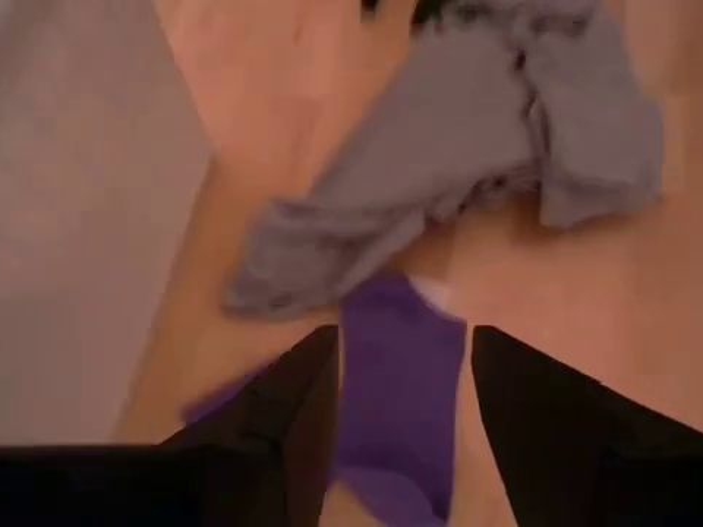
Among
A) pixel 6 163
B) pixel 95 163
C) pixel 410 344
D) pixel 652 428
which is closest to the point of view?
pixel 652 428

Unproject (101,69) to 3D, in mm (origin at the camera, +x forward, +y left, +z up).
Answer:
(248, 129, 101)

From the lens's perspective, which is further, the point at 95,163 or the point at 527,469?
the point at 95,163

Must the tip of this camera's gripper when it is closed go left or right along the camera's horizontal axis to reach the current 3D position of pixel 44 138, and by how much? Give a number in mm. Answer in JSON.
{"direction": "left", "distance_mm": 152}

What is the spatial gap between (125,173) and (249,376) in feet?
0.504

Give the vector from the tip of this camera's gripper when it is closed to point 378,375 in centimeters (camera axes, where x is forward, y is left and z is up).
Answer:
(20.1, -0.5, -5.3)

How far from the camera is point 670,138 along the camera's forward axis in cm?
37.5

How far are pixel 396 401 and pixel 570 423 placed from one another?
0.247m

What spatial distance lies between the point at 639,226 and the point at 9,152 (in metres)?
0.382

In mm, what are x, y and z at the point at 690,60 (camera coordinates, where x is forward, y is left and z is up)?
(410, -301, 180)

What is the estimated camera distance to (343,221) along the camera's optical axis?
1.010 ft

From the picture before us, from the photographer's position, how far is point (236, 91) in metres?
0.424

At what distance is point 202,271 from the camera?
1.188 ft

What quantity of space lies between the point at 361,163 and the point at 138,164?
0.143 m

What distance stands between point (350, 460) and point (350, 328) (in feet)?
0.276

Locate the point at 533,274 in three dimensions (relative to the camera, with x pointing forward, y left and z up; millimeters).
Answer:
(335, -131, -8)

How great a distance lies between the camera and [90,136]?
0.811 ft

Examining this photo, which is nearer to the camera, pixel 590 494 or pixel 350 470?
pixel 590 494

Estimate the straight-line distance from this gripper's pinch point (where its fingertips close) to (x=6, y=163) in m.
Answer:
0.189

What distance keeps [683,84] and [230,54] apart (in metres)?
0.403

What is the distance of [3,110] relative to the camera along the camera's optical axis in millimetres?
193

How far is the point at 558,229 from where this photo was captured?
34.6 cm

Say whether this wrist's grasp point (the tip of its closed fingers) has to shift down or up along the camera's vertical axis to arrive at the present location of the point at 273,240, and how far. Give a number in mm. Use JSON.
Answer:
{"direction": "up", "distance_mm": 35}

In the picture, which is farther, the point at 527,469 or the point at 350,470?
the point at 350,470

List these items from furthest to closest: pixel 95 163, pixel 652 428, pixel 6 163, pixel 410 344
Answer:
pixel 410 344
pixel 95 163
pixel 6 163
pixel 652 428

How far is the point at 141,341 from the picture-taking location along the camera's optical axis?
0.338 meters

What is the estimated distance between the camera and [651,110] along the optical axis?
1.063 ft
